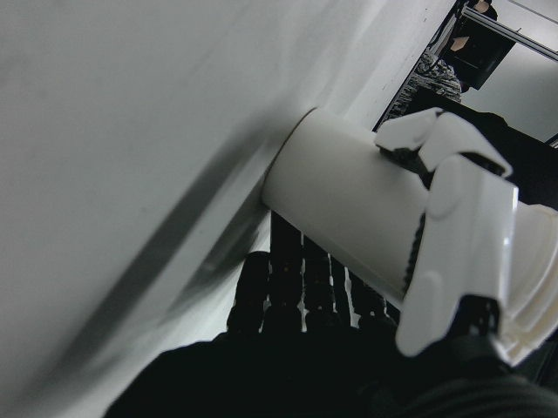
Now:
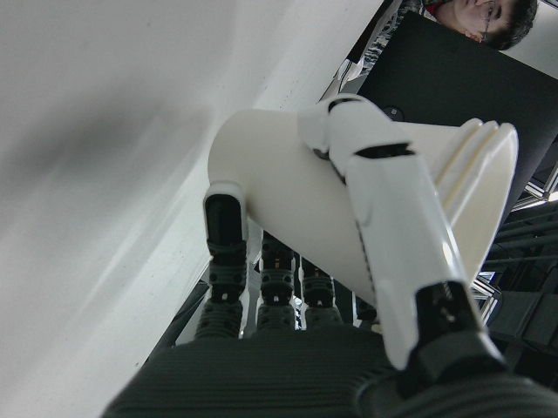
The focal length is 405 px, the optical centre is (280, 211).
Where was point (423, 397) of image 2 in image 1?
on the gripper
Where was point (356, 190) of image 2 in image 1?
moved
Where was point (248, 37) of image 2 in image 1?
hidden
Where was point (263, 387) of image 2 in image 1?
on the gripper
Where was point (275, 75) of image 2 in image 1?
hidden
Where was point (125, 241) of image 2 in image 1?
hidden
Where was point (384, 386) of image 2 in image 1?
on the gripper
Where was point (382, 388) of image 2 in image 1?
on the gripper
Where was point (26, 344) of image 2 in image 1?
out of view
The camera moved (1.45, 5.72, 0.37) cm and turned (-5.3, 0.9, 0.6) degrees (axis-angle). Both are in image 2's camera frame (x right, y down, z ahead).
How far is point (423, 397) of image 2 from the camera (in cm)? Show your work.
Same point in image 1: it moves with the camera, so can't triangulate
Estimated depth ≈ 6.5 cm
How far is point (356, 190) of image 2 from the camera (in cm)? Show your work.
Same point in image 1: it moved, so can't triangulate
Estimated depth ≈ 9.1 cm
